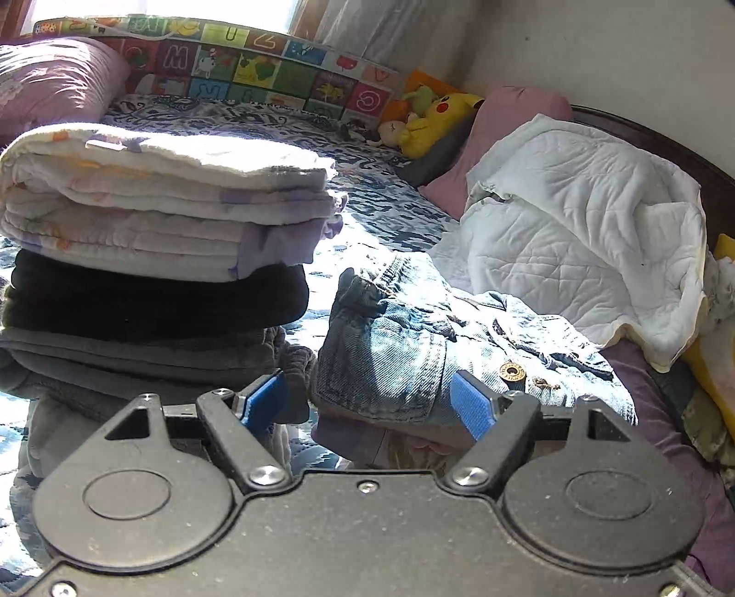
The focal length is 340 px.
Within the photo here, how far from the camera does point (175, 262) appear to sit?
6.49 inches

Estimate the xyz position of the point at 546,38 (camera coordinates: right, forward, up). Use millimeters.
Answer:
(706, 936, 1041)

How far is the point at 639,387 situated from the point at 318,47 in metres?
1.449

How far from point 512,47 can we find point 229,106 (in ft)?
3.989

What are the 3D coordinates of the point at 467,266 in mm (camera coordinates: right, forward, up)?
(181, 621, 59)

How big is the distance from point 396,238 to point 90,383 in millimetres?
642

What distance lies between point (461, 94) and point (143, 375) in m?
1.477

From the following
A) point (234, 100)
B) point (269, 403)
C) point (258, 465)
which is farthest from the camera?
point (234, 100)

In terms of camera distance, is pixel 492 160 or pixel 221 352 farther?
pixel 492 160

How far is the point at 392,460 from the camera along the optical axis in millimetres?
213

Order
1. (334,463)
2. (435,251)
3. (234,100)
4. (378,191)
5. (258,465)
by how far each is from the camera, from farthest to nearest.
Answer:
1. (234,100)
2. (378,191)
3. (435,251)
4. (334,463)
5. (258,465)

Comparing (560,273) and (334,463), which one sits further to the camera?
(560,273)

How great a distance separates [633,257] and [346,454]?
541 millimetres

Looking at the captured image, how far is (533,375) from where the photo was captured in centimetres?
18.1

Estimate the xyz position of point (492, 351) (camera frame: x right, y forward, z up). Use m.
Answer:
(0.074, 0.198, -0.032)

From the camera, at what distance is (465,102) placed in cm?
119.1

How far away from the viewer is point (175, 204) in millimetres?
152

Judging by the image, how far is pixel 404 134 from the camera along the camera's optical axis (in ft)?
4.318

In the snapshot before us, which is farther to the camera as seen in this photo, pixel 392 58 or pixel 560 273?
pixel 392 58

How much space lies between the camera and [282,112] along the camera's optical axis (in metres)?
1.230

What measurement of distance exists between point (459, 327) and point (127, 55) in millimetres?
1488

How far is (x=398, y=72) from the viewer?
1.261 m

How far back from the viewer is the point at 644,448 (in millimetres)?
54
